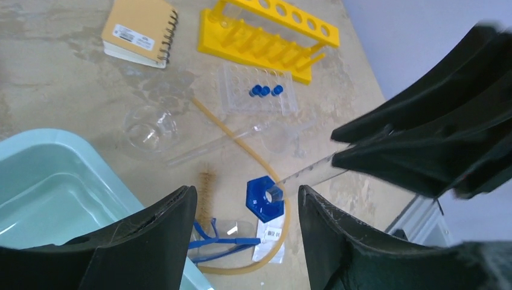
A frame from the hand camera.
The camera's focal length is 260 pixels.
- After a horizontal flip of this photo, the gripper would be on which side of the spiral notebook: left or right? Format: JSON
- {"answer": "left"}
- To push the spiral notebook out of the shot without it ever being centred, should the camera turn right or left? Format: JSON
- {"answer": "right"}
